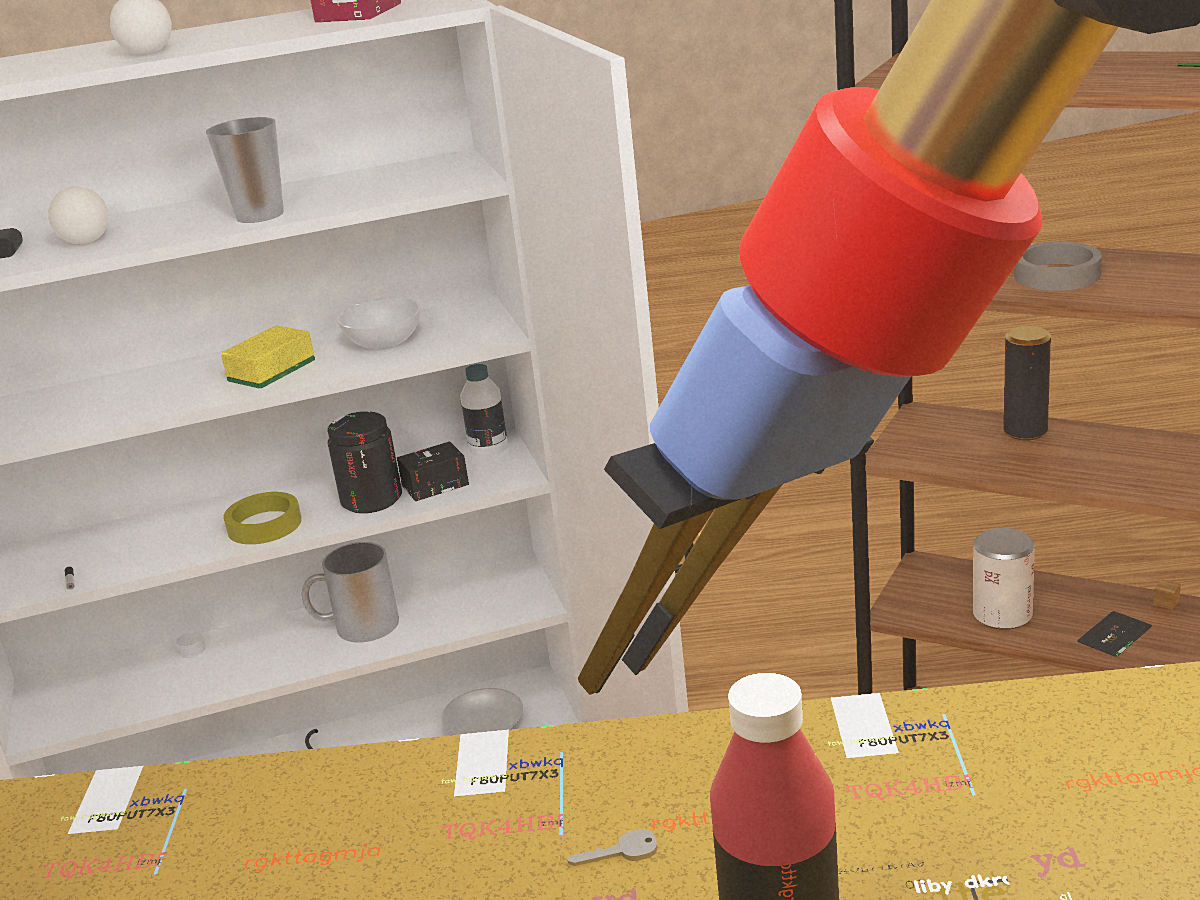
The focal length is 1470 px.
From the camera's viewpoint, the farther of the bottle at x=772, y=801 and the key at x=626, y=847 is the key.
Along the optical axis, the surface at x=1040, y=519 lies beyond the surface at x=675, y=381 by 215.4 cm.
From where the picture was taken, the surface at x=893, y=378 is about 41.2 cm away.
The straight-line distance between the bottle at x=772, y=801 and the surface at x=893, y=378 is 25.4 cm.
The surface at x=589, y=714 sits 210.0 cm from the camera.
The surface at x=524, y=816 has a depth from the camera of 81.1 cm.
